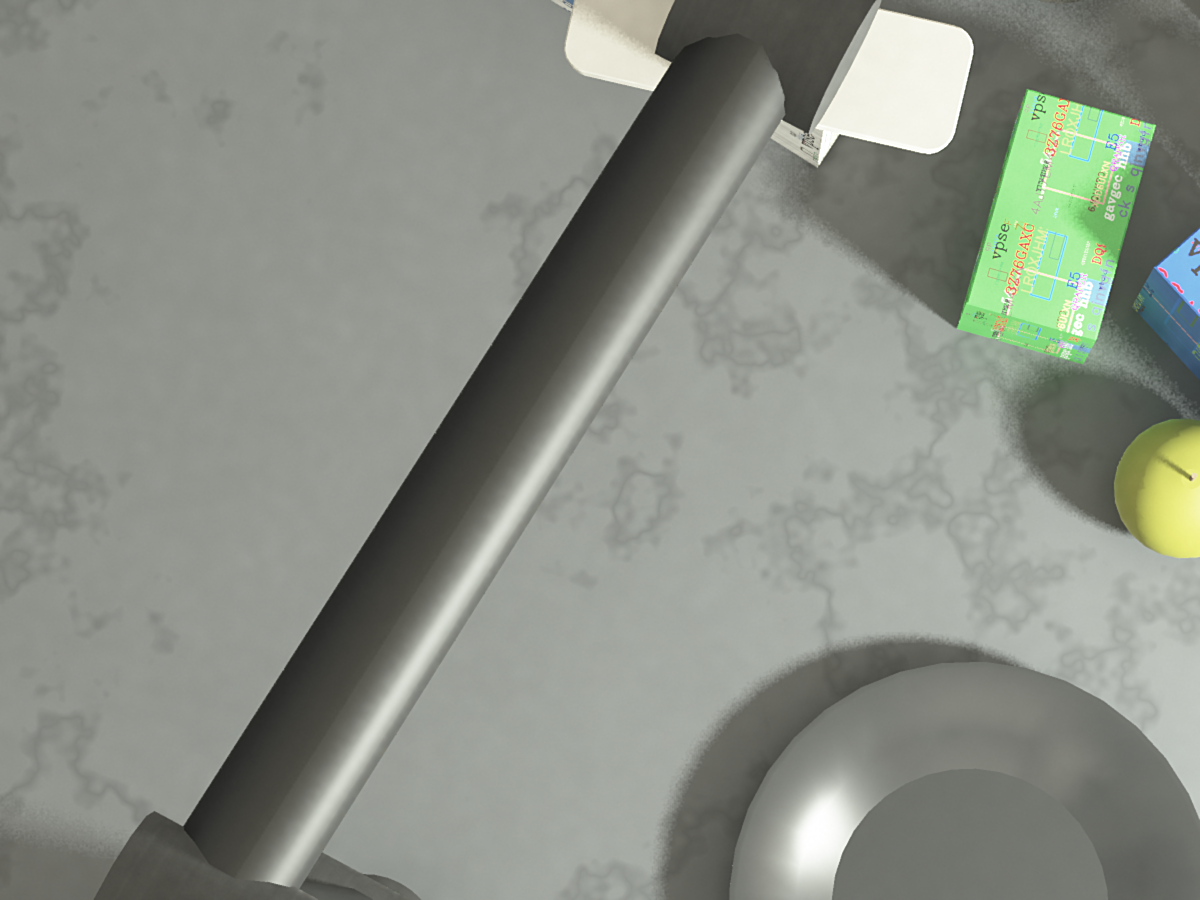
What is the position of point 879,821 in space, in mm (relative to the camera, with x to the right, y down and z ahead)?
(126, 168, 2129)

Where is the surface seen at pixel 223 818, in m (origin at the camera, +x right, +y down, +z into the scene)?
(-0.115, 0.112, 1.436)

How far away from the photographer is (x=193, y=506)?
7.080 ft

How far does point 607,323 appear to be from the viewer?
1496mm

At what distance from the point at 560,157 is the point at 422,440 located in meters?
0.147

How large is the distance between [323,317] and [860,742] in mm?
315

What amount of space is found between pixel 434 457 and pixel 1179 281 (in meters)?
0.669

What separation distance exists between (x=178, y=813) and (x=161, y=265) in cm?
25.3

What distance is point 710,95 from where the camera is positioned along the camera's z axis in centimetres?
152.0

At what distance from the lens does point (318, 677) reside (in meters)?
1.452

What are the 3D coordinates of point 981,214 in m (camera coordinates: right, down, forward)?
(0.176, -0.109, 2.175)

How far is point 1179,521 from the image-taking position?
2099 millimetres

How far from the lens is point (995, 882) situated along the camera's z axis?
2.124m

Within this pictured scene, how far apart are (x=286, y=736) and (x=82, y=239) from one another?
0.769m

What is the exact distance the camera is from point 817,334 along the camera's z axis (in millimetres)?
2167

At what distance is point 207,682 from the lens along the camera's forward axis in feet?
7.039

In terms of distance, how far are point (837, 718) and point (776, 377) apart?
0.163 meters

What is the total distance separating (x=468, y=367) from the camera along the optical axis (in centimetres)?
216.6
